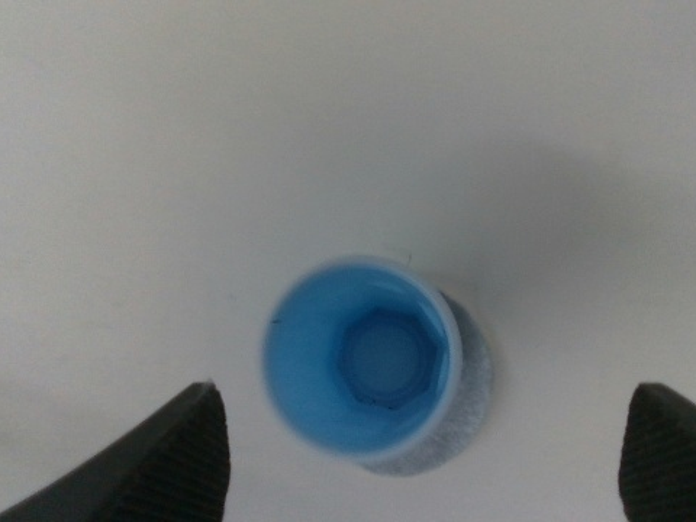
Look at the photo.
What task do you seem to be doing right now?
I seem to be lining up my open gripper over an object on a pale surface, perhaps to pick it up.
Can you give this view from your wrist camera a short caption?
A blue cup seen from above on a pale surface, with dark gripper fingers on either side.
Camera-to-cup at (364, 355) range, in inches? Say it as you would aloud.
twelve inches
Does the camera see the spot at (335, 105) at a greater distance than the spot at (615, 440)? (Y/N)
Y
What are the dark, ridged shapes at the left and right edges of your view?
They look like the fingers of my own gripper.
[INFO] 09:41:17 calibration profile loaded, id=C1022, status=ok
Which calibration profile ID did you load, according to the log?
C1022
